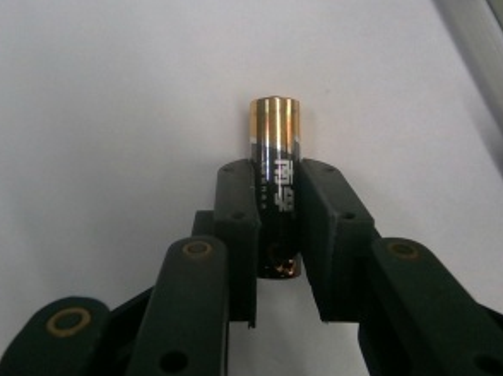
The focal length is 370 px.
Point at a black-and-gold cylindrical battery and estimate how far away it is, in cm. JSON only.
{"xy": [274, 110], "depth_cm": 8.9}
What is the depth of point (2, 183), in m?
0.113
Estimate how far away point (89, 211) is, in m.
0.112
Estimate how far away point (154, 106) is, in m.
0.114
